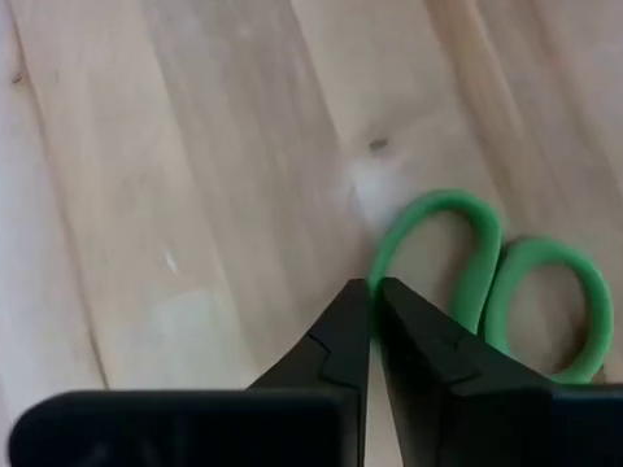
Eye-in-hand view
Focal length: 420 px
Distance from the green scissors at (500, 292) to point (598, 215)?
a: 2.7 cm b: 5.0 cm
a: 2.7 cm
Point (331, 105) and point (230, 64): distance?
2.9 cm
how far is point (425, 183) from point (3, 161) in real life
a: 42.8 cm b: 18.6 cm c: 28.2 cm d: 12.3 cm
d: 12.3 cm
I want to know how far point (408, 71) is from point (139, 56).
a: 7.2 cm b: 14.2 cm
a: 7.2 cm
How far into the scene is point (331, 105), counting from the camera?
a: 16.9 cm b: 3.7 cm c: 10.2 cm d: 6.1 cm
c: 10.2 cm
